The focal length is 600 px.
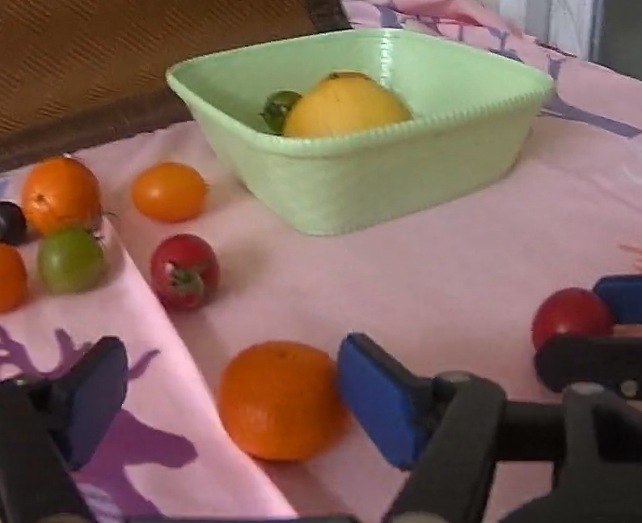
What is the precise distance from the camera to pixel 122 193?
0.312 metres

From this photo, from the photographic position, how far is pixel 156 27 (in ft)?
1.500

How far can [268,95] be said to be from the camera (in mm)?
377

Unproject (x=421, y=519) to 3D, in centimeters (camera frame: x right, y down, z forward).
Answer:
(1.2, 3.0, 6.5)

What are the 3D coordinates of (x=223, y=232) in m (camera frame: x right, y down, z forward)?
(-0.045, -0.013, 0.277)

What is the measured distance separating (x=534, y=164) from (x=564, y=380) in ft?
0.591

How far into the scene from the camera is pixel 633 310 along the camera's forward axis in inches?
7.84

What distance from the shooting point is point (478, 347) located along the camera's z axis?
21.1cm

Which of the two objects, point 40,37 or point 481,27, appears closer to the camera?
point 40,37

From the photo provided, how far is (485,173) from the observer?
0.298m

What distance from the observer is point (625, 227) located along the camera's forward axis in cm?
27.2

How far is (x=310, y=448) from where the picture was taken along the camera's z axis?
0.161m

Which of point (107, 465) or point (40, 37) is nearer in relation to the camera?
point (107, 465)

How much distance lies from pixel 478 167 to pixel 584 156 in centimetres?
9.7

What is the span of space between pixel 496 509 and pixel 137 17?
1.445 ft

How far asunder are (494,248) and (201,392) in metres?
0.144

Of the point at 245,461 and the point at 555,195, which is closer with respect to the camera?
the point at 245,461

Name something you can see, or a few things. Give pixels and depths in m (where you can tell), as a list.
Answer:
- red tomato [183, 270]: 0.216 m
- green fruit [279, 108]
- basket [388, 172]: 0.256 m
- mandarin [280, 400]: 0.157 m
